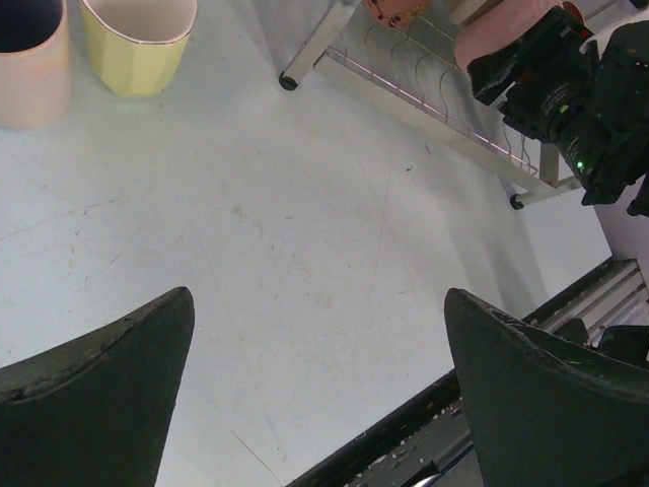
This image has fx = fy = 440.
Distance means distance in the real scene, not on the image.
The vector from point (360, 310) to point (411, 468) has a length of 18 centimetres.
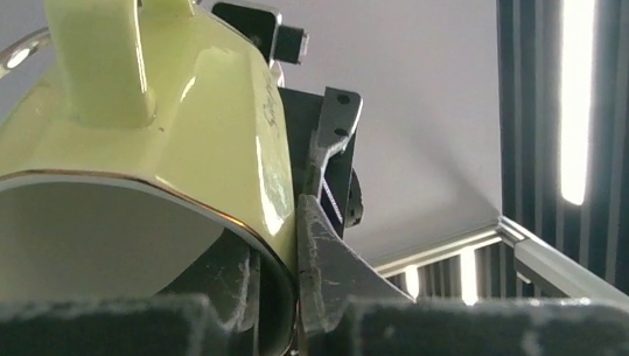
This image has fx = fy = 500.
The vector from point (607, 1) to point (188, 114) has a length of 231 centimetres.
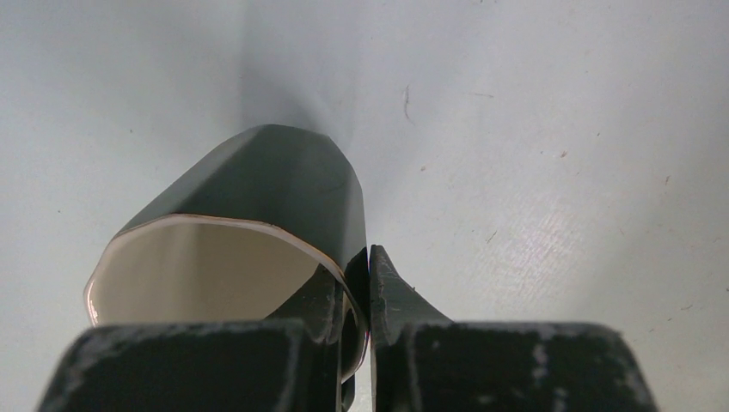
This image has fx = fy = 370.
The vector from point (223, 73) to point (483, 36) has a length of 14 centimetres.
